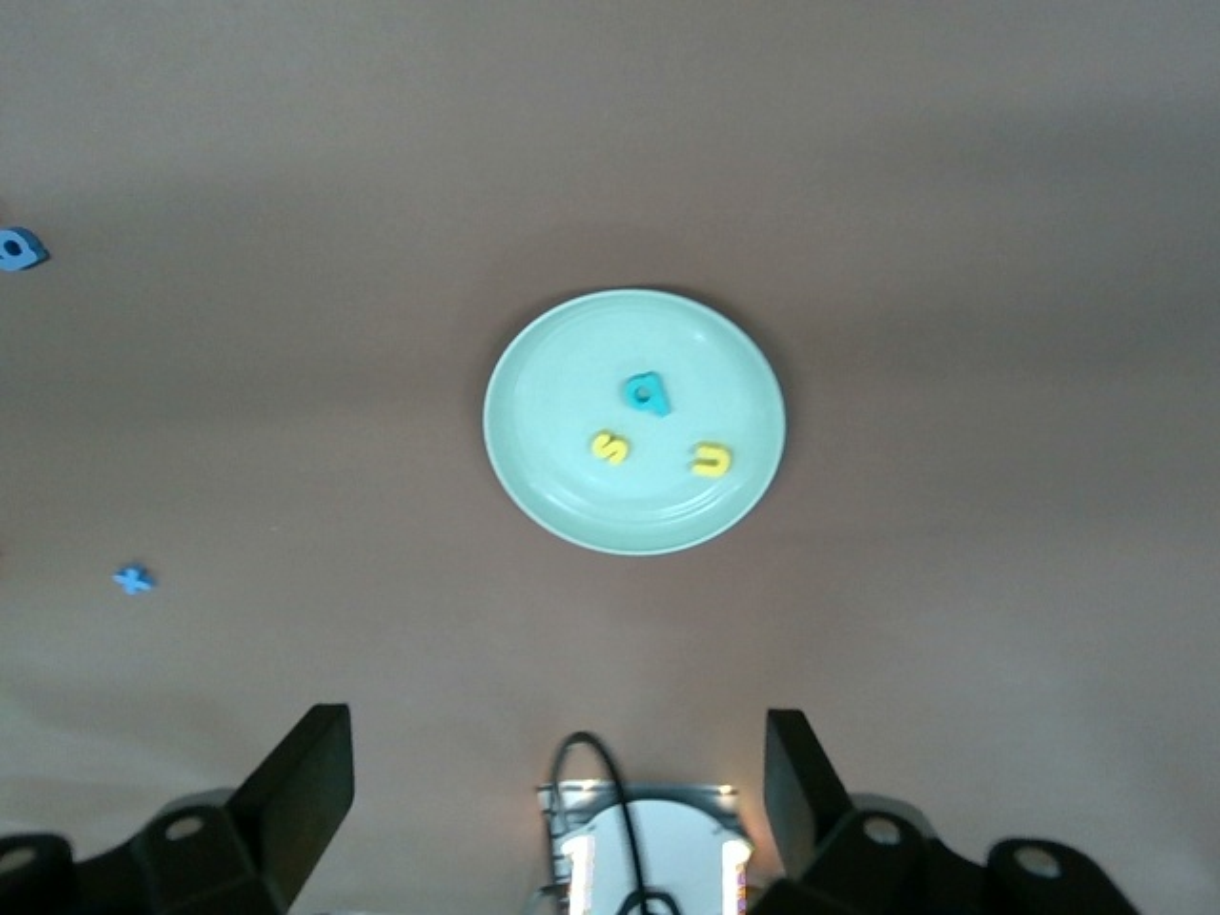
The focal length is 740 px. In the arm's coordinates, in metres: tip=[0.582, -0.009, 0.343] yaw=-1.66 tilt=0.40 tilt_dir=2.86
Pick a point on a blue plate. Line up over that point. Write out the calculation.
Blue plate: at (633, 408)
Spot straight below the gripper: (633, 299)
Error right in the image ≈ 0.001 m
Error up in the image ≈ -0.079 m
Image right, in the arm's axes = (cos(yaw), sin(yaw)) = (cos(-1.66), sin(-1.66)) = (-0.089, -0.996)
Image up, in the arm's axes = (-sin(yaw), cos(yaw)) = (0.996, -0.089)
Move = error right * image right + error up * image up = 0.001 * (-0.089, -0.996) + (-0.079) * (0.996, -0.089) = (-0.079, 0.006) m
Goal = tip + move = (0.582, -0.009) + (-0.079, 0.006) = (0.503, -0.003) m
Distance to move = sqrt((-0.079)^2 + 0.006^2) = 0.079 m
Lined up to begin with (within 0.02 m)? 0.079 >= 0.02, so no
